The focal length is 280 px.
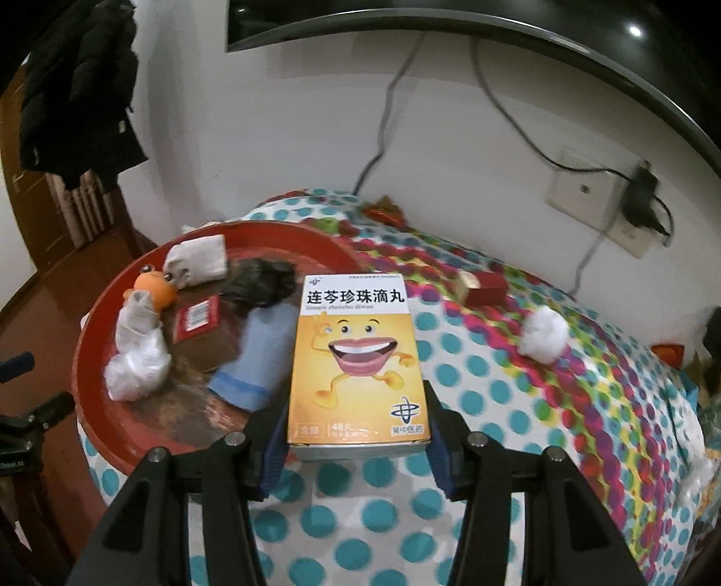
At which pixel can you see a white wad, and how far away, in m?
[544,336], 0.225 m

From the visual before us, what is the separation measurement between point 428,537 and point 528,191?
1.301ft

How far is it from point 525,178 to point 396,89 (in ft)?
0.72

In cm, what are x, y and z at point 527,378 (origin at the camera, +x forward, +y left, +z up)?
(23.6, -17.4, -6.8)

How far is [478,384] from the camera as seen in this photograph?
23.2 cm

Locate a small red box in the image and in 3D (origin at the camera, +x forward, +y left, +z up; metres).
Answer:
(484, 285), at (0.288, -0.145, 0.029)

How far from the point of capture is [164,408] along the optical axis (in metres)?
0.19

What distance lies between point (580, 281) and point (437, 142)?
293 mm

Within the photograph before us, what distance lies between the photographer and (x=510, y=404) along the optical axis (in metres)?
0.22

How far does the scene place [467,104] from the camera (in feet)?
0.87

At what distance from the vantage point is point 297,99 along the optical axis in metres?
0.39

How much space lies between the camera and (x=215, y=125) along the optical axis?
519mm

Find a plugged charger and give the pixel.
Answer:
(640, 203)

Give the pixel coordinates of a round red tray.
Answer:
(89,359)

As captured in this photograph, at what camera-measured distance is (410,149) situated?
1.162 ft

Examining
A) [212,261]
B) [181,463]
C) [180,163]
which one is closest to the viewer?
[181,463]

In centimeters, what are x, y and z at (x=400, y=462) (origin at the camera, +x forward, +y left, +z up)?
(18.1, -3.3, -11.1)

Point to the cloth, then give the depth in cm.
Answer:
[496, 405], 21.7 cm

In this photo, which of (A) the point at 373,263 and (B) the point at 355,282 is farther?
(A) the point at 373,263

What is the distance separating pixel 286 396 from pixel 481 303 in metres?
0.27

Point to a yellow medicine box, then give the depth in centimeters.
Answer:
(356, 359), 10.8 centimeters

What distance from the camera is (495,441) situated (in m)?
0.07

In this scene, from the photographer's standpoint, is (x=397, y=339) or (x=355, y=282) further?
(x=355, y=282)
